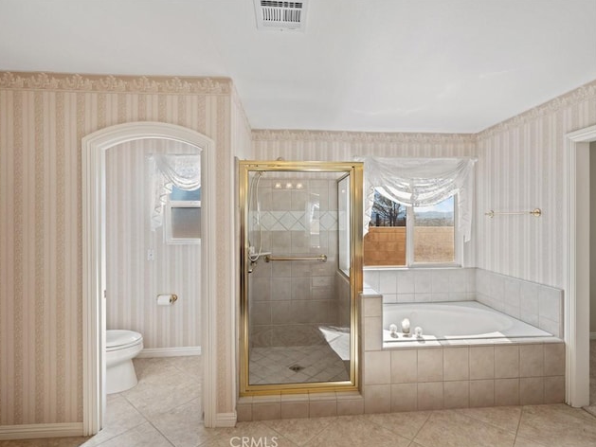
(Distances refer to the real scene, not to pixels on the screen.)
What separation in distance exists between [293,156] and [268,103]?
2.94 ft

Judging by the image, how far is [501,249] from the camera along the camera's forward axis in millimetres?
3355

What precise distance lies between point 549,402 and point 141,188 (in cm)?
406

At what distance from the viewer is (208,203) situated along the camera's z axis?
2.28 meters

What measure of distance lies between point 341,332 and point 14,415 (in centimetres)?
230

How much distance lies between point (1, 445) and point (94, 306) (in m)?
1.01

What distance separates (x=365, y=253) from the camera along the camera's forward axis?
377 centimetres

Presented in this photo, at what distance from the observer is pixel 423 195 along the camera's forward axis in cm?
370

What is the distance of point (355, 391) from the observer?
8.28 feet

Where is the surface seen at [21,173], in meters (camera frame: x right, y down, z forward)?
(-1.84, -0.33, 2.21)

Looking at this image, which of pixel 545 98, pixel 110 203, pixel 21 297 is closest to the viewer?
pixel 21 297

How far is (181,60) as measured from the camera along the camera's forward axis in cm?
205

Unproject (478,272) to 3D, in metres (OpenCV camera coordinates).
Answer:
(2.02, 0.55, 3.74)

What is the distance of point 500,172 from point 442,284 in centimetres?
133

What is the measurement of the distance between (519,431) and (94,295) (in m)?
3.01

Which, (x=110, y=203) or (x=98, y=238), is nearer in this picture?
(x=98, y=238)

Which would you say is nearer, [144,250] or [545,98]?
[545,98]

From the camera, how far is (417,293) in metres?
3.72

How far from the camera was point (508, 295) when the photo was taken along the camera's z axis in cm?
324

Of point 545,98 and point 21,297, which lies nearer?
point 21,297

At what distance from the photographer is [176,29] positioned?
5.66 ft

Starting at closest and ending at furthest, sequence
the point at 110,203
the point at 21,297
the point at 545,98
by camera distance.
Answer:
the point at 21,297 → the point at 545,98 → the point at 110,203

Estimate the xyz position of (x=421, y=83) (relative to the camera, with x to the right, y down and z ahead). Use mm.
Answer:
(887, -1006, 2402)
